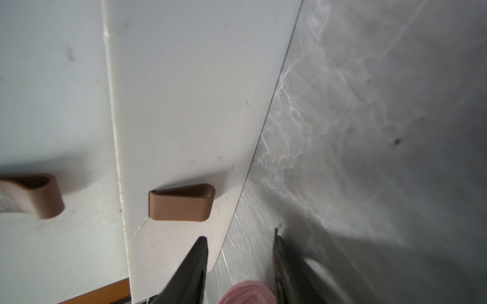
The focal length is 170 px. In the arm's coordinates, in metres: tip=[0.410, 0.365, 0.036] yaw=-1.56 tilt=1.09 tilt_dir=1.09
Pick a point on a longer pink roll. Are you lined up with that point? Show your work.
Longer pink roll: pixel (249, 291)
Where the gripper would land if lowered straight down: (268, 235)
Error right in the picture ≈ -0.001 m
Error up in the picture ≈ -0.029 m
Picture right, in the arm's axes = (cos(yaw), sin(yaw)) = (cos(-1.56), sin(-1.56)) = (0.011, -1.000)
Picture up, in the arm's axes = (-sin(yaw), cos(yaw)) = (1.000, 0.011)
Move = error right · picture right + error up · picture up = -0.001 · (0.011, -1.000) + (-0.029) · (1.000, 0.011) = (-0.029, 0.001) m
Goal = tip + move = (0.410, 0.365) + (-0.029, 0.001) = (0.381, 0.366) m
Distance to move = √((-0.029)² + 0.001²) = 0.029 m
Lined up (within 0.02 m)? 0.029 ≥ 0.02, so no
